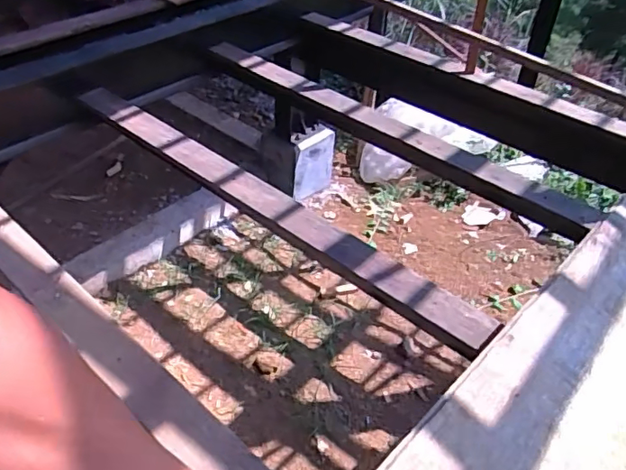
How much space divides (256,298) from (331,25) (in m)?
1.213

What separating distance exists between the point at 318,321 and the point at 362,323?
187 mm

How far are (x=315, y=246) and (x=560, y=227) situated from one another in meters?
0.680

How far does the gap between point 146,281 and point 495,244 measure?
1672mm

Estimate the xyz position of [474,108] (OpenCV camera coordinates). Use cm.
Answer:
(60.1, -47.0, 202.5)

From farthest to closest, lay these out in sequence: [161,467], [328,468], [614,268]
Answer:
1. [328,468]
2. [614,268]
3. [161,467]

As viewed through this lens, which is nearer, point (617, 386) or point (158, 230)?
point (617, 386)

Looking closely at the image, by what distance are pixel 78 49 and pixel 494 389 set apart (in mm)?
1791

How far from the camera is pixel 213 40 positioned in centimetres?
212.4

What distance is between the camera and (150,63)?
2.104 meters

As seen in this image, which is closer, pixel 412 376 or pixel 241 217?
pixel 412 376

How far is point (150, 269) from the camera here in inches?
93.95

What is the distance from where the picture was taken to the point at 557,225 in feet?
4.647

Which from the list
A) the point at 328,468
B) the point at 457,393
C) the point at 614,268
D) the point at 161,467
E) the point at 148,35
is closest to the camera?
the point at 161,467

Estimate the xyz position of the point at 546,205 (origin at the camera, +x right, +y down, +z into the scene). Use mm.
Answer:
(598, -76, 1393)

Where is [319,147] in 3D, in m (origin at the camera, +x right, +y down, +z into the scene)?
(0.033, -0.457, 2.836)

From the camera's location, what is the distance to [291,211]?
1302 millimetres

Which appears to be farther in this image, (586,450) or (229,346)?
(229,346)

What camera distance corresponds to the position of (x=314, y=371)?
2015 mm

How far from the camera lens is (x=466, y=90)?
6.537 feet

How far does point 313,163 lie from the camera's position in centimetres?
288.7

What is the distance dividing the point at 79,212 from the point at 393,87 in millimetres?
1583

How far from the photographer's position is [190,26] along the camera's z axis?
204.0 cm
